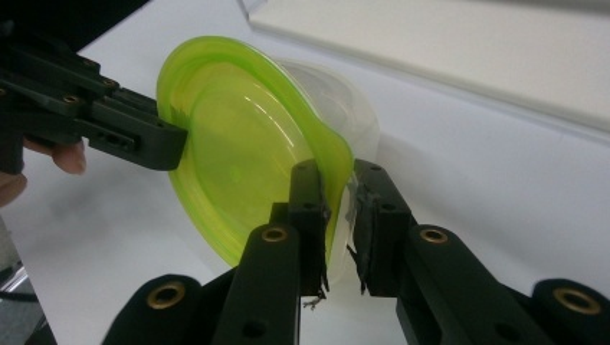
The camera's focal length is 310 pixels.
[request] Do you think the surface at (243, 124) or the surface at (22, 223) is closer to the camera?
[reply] surface at (243, 124)
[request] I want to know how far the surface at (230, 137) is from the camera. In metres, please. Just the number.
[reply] 0.130
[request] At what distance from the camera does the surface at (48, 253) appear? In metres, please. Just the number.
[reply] 0.224
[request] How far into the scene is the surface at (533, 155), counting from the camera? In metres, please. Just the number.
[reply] 0.169
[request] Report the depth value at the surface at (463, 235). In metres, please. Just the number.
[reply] 0.156
